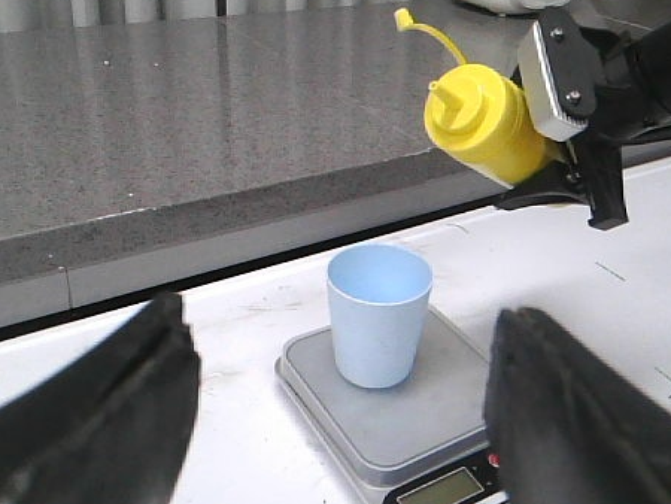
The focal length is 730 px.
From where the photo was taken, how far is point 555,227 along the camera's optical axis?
0.826 meters

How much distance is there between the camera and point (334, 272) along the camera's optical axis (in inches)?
20.66

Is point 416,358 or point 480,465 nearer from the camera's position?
point 480,465

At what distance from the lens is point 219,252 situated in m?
0.707

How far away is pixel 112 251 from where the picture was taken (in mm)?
643

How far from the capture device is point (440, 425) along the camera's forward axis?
1.671ft

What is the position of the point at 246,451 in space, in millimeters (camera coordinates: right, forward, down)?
(-62, 536, 139)

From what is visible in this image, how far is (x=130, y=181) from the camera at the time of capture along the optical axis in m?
0.685

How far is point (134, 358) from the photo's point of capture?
97mm

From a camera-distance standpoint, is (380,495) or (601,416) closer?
(601,416)

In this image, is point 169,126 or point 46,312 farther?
point 169,126

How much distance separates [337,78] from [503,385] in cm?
89.5

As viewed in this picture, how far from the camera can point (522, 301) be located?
698mm

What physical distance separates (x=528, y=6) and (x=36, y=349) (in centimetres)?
101.7

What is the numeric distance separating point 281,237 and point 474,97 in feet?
1.084

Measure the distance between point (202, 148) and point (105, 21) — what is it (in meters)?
0.561

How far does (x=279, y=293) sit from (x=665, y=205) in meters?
0.501

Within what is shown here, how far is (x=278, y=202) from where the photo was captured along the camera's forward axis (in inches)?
27.62

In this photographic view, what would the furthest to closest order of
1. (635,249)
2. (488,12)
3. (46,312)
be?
(488,12) → (635,249) → (46,312)

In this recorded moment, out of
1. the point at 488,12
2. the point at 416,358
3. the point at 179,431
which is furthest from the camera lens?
the point at 488,12

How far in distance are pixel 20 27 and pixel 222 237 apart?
639 millimetres

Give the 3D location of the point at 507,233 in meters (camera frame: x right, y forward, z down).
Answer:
(0.192, 0.813, -0.021)

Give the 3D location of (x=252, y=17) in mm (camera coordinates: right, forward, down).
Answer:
(-144, 1247, -408)
